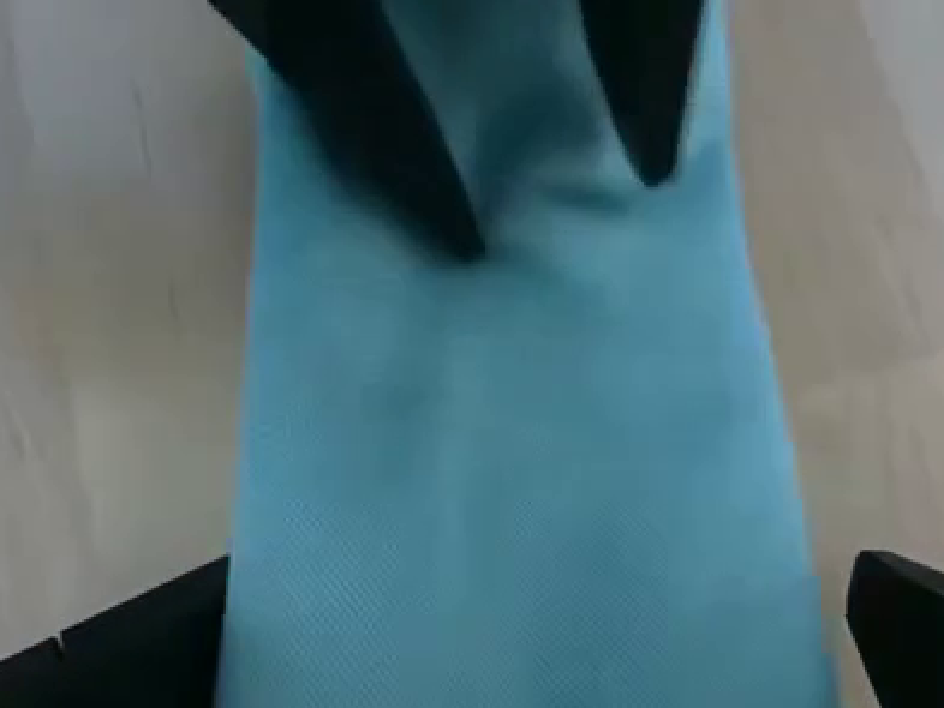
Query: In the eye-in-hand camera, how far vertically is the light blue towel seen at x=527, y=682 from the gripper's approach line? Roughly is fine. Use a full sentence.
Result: From the hand camera's perspective, the light blue towel is offset from the gripper centerline by 1 cm down.
